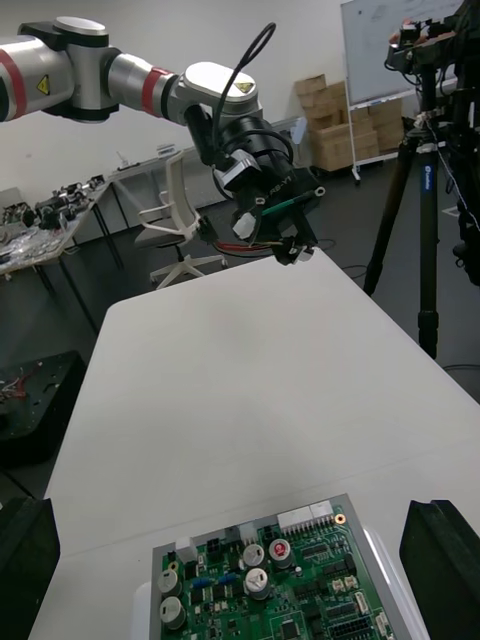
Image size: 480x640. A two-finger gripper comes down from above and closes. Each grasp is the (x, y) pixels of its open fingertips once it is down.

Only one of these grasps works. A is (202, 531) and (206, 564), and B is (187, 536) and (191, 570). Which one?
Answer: B

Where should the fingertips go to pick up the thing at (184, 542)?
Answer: [[171, 574], [204, 533]]

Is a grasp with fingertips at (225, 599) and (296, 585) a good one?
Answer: Yes

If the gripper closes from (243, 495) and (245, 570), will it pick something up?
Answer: No

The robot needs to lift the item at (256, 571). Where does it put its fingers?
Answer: [[252, 529], [269, 627]]

